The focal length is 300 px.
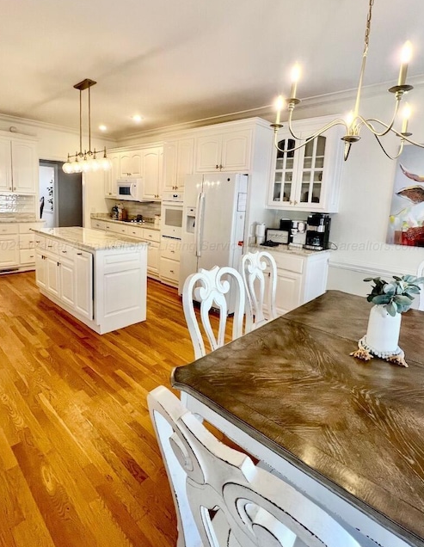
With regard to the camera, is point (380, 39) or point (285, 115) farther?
point (285, 115)

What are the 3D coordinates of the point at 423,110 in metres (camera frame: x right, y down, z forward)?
(2.02, -1.58, 2.80)

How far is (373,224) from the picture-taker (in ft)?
10.6

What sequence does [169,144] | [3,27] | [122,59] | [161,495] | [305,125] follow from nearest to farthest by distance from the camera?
[161,495], [3,27], [122,59], [305,125], [169,144]

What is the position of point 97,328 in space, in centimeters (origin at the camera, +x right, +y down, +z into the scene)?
(-116, 54, 303)

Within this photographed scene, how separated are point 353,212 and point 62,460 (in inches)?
132

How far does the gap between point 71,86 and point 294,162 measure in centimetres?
275

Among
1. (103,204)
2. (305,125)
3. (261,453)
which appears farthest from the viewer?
(103,204)

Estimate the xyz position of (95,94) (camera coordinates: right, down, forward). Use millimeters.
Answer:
(-1442, -2232, 3432)

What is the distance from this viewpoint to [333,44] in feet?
7.13

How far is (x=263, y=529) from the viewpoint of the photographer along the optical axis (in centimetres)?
47

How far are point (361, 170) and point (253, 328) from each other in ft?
7.55

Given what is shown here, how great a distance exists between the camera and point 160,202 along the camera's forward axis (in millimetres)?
5195

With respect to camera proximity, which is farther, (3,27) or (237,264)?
(237,264)

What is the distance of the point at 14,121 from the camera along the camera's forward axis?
4693mm

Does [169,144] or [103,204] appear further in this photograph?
[103,204]

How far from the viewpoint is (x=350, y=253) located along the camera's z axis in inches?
135

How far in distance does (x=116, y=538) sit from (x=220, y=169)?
11.2ft

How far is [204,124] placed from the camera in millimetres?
4504

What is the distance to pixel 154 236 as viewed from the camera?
4924mm

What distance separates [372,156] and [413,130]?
395mm

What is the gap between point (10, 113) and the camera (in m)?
4.48

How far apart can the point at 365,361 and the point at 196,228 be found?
2.82m
